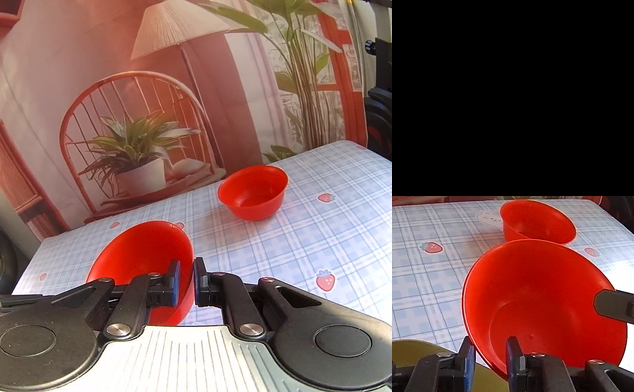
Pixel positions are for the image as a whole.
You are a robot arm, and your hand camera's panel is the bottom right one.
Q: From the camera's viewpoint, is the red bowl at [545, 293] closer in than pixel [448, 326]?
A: yes
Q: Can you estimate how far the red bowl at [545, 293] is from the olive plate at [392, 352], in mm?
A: 125 millimetres
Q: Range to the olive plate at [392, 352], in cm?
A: 18.9 centimetres
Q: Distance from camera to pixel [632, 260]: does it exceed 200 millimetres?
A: yes
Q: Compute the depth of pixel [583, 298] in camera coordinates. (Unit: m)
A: 0.200 metres
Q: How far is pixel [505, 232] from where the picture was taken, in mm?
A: 370 millimetres
